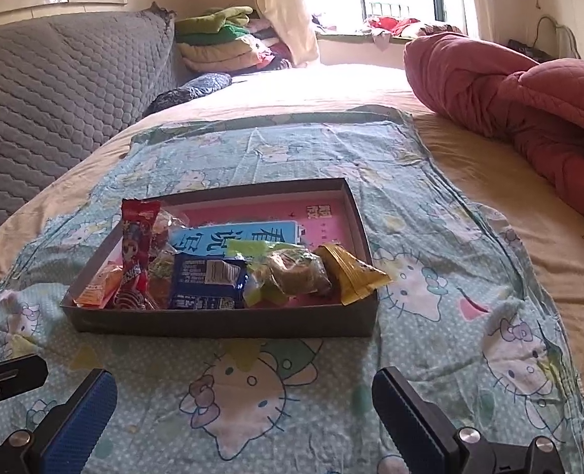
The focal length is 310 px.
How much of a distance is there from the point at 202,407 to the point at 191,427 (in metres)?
0.017

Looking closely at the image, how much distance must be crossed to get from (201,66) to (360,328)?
192.3 cm

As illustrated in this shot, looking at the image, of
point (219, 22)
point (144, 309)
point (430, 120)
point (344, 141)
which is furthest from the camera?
point (219, 22)

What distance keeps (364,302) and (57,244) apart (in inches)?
17.43

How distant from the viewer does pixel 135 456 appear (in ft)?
0.507

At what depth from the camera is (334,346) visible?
0.765 ft

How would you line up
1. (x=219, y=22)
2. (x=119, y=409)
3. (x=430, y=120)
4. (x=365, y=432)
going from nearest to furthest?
(x=365, y=432) → (x=119, y=409) → (x=430, y=120) → (x=219, y=22)

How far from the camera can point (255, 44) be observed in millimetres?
1692

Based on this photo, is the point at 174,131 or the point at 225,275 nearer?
the point at 225,275

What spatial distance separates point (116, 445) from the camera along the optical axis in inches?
6.29

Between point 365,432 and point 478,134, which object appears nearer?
point 365,432

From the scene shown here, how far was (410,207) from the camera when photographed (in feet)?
1.286

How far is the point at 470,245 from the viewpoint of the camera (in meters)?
0.324

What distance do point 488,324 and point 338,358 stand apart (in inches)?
5.33

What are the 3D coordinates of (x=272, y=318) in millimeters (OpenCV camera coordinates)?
(-14, 61, 231)

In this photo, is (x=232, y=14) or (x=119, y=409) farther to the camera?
(x=232, y=14)

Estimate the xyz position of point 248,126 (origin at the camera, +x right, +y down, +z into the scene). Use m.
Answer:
(-0.100, -0.273, 0.729)

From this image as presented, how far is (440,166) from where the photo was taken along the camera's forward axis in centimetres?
50.5

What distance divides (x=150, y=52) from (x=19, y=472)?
5.519 feet

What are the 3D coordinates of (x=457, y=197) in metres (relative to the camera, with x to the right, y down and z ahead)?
(0.244, -0.065, 0.411)

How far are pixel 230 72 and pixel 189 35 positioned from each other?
0.364 metres

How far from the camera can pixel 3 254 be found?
1.268 feet

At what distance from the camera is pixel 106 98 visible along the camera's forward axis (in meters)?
0.933
